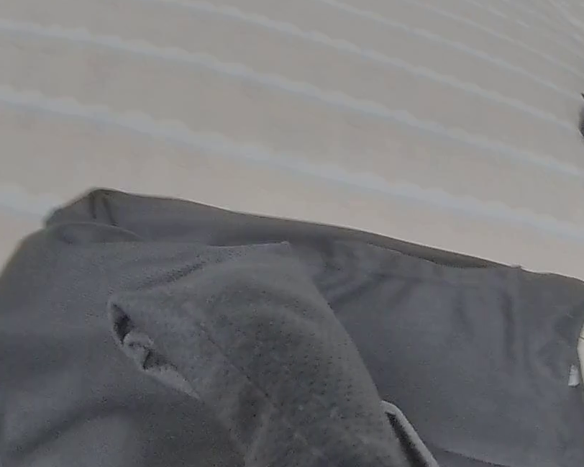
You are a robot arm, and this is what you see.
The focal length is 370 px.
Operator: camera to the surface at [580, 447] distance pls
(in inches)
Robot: Depth: 7.5 inches.
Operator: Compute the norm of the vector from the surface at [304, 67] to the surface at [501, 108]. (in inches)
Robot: ~8.4 inches
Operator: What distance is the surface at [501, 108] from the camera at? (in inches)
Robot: It's about 13.5 inches away.
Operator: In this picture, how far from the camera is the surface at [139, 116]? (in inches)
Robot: It's about 9.9 inches away.
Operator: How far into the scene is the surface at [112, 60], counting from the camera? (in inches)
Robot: I'd estimate 10.6 inches.
